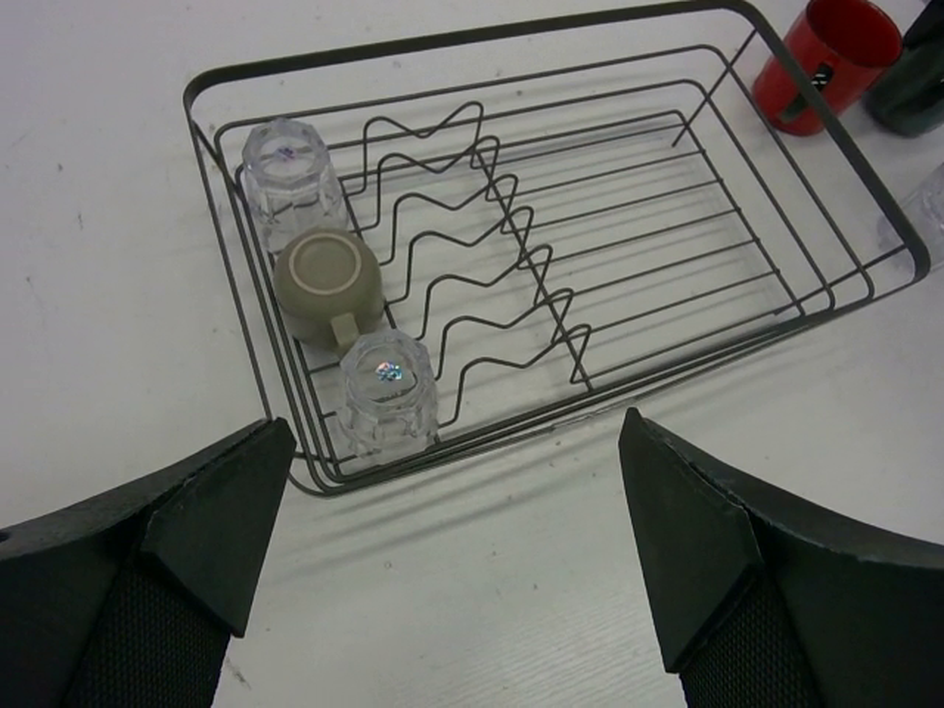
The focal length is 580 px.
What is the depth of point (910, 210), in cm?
50.0
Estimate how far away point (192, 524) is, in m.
0.099
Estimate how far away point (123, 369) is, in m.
0.365
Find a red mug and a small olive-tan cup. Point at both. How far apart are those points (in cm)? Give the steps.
Red mug: at (841, 36), depth ≈ 51.7 cm
Small olive-tan cup: at (329, 286), depth ≈ 32.6 cm
Gap across the image ≈ 48.4 cm
Depth gap = 51.7 − 32.6 = 19.1 cm
Straight-line distance = √(gap across the image² + depth gap²) = √(48.4² + 19.1²) = 52.0 cm
